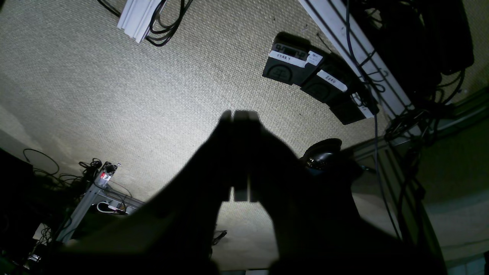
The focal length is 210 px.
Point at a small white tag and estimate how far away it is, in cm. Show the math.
Position in the image: (280, 56)
Edge pixels: (270, 53), (305, 64)
Size in the image = √((305 − 270)² + (64 − 53)²) = 37 px
Physical size ≈ 9.2 cm
Depth = focal length × physical size ÷ size in the image = 210 × 9.2 ÷ 37 = 52.2 cm
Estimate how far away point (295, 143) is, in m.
0.790
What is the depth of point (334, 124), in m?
0.697
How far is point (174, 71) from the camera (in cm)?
64.2
